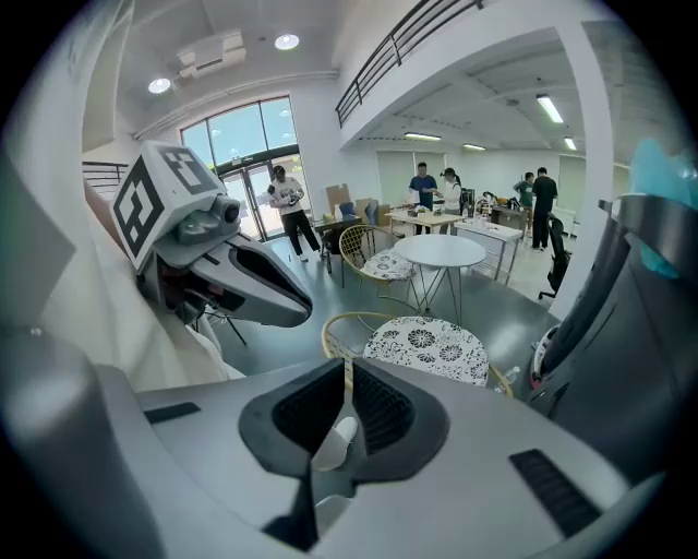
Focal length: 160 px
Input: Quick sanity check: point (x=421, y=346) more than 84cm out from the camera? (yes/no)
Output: No.
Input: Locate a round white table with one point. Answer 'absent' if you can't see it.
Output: (x=443, y=252)
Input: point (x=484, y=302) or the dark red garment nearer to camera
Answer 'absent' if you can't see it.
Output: absent
